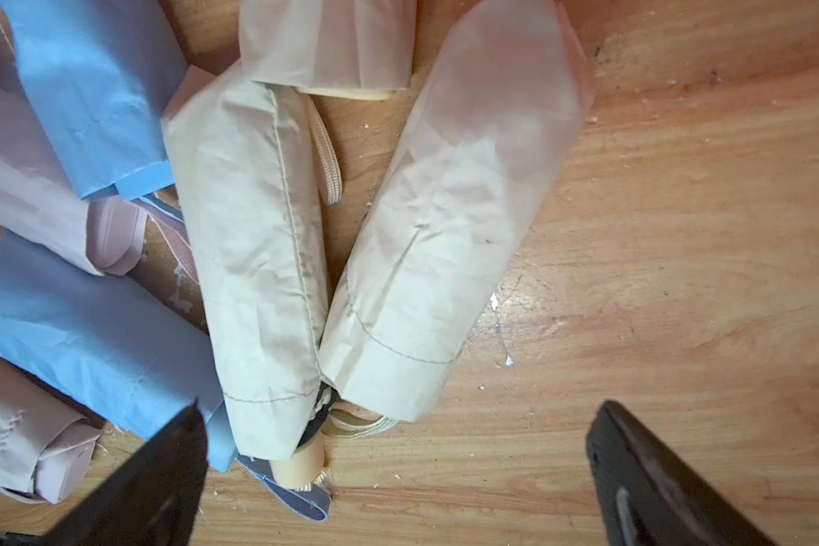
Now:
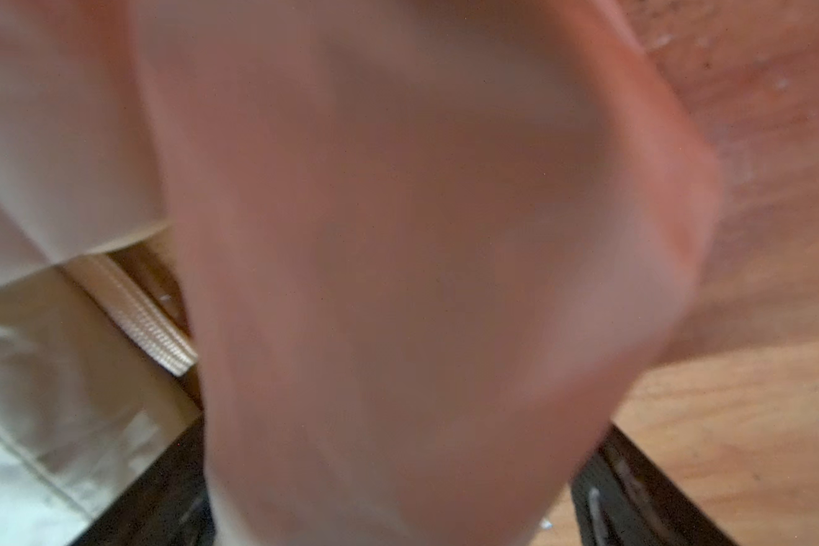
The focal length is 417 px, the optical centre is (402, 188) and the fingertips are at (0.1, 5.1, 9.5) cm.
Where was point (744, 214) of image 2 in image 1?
[629, 160]
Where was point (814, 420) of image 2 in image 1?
[661, 290]
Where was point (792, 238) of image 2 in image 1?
[650, 176]
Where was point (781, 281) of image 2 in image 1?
[646, 199]
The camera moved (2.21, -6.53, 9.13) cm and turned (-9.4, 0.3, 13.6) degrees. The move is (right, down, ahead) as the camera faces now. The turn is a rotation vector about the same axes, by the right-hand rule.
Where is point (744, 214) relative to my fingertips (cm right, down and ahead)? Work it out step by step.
Match in image 1: (629, 160)
Lens distortion: small
Without the rotation = (629, 160) rotated by (9.4, -0.3, -13.6) degrees = (613, 36)
Shift in y = 36 - 214 = -178 px
Pixels from centre = 36 - 188 = -152 px
Depth = (focal length * move down - pixels from centre * move ahead) / shift = (417 * (-6.53) - (-152) * 9.13) / (-178) = (-2723.01 - (-1387.76)) / (-178) = -1335.25 / (-178) = 7.5 cm
Right of the camera = (x - centre x) * depth / focal length = (744 - 402) * 7.5 / 417 = 6.2 cm
Down from the camera = (y - centre y) * depth / focal length = (214 - 188) * 7.5 / 417 = 0.5 cm
From the fingertips = (right, down, depth) - fingertips = (6.2, 0.5, 7.5) - (0.1, 5.1, 9.5) = (6.1, -4.6, -2.0) cm
Between the fingers? no
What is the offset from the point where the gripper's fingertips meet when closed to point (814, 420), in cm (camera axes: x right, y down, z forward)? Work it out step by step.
Match in image 1: (661, 290)
Lens distortion: small
Without the rotation = (661, 290) rotated by (9.4, -0.3, -13.6) degrees = (663, 158)
Shift in y = 158 - 420 = -262 px
Pixels from centre = 158 - 188 = -30 px
Depth = (focal length * move down - pixels from centre * move ahead) / shift = (417 * (-6.53) - (-30) * 9.13) / (-262) = (-2723.01 - (-273.9)) / (-262) = -2449.11 / (-262) = 9.3 cm
Right of the camera: about 9.3 cm
Down from the camera: about 4.9 cm
From the fingertips = (right, down, depth) - fingertips = (9.3, 4.9, 9.3) - (0.1, 5.1, 9.5) = (9.2, -0.2, -0.2) cm
Between the fingers? no
